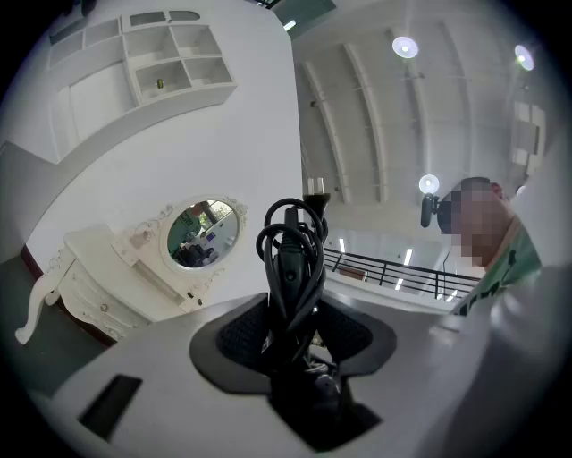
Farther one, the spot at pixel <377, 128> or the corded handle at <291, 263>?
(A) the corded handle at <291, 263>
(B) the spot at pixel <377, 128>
(B)
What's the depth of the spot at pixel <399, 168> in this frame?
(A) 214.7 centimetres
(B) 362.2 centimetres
(B)
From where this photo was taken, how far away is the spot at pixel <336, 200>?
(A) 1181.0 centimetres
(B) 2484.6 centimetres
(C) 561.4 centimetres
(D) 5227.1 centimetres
(C)
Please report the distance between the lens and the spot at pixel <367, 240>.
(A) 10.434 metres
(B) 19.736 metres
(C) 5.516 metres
(C)
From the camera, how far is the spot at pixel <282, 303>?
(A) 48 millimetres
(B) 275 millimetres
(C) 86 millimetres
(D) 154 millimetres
(C)
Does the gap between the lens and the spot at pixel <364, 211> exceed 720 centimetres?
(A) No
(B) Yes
(A)
